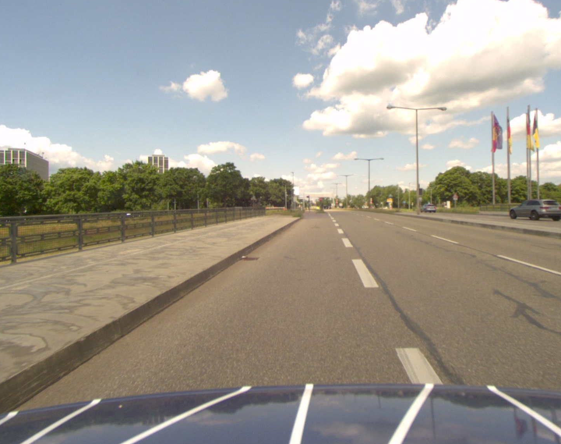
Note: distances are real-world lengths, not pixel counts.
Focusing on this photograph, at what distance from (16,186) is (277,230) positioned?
79710 mm

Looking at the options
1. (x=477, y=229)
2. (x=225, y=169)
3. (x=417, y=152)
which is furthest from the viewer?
(x=225, y=169)

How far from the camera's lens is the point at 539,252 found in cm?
980

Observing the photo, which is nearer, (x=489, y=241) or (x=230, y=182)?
(x=489, y=241)

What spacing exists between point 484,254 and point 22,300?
35.6ft

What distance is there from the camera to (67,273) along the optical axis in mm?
8141

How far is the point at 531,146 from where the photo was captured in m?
61.6

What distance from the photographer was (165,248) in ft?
39.5

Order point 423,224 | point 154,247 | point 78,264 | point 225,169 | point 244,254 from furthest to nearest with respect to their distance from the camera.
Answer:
point 225,169, point 423,224, point 154,247, point 244,254, point 78,264

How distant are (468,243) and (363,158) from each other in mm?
56698

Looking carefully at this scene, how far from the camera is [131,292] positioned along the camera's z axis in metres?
6.40

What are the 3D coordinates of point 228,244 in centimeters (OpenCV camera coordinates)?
(-184, 79, 1334)

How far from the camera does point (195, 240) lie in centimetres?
1454

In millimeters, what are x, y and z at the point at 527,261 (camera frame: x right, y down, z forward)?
(6341, 1012, 8587)

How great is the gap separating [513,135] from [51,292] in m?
75.9

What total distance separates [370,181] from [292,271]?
61.4m

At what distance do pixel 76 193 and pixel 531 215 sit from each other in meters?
79.2

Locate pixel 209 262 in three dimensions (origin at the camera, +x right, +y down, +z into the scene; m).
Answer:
(-1.76, 1.02, 9.32)

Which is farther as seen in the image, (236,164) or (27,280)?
(236,164)

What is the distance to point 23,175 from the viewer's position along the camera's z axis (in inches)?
3157

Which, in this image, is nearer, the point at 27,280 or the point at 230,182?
the point at 27,280

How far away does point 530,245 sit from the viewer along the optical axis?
37.0 feet

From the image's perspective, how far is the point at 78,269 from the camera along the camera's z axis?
27.8ft
